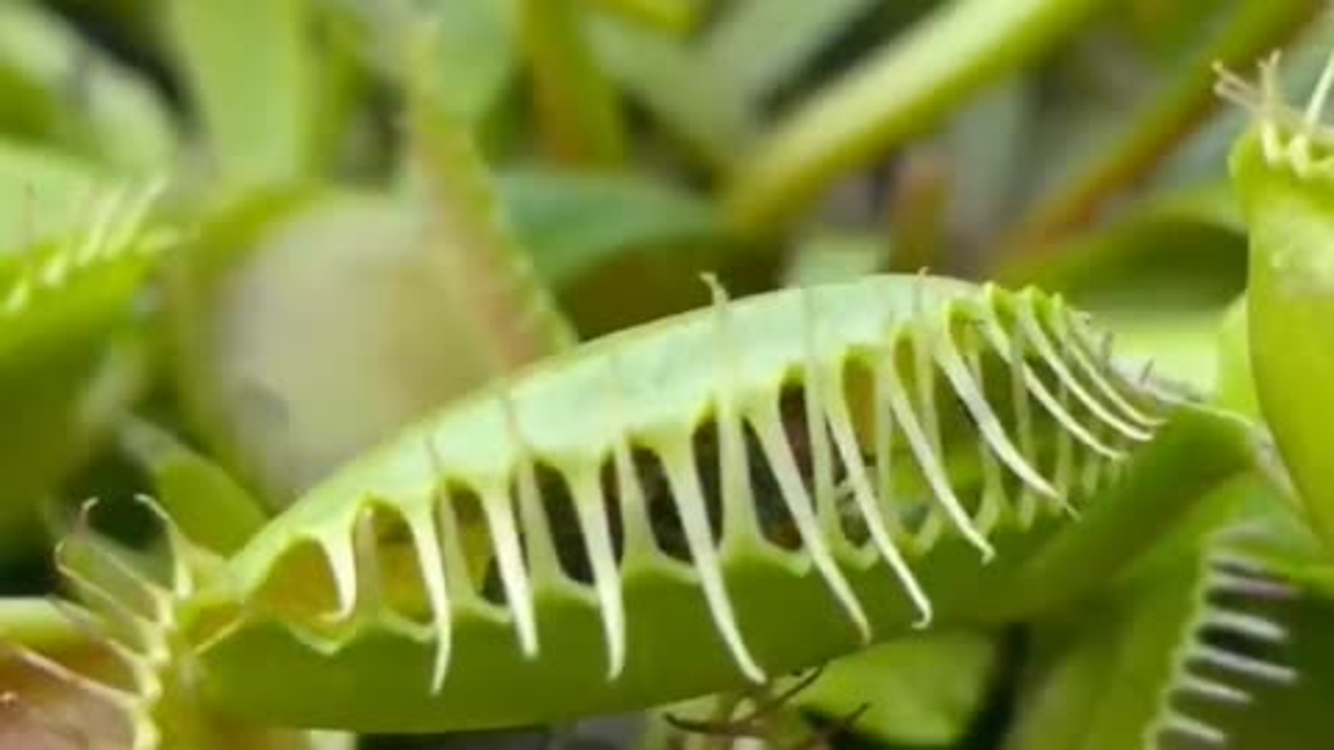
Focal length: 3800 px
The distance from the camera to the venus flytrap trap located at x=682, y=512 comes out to ninety-three millimetres.
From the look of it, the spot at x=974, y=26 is one hundred thirty-three millimetres from the camera.
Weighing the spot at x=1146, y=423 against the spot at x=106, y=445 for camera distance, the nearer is the spot at x=1146, y=423.
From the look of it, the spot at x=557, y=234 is one hundred thirty-two millimetres from the camera.
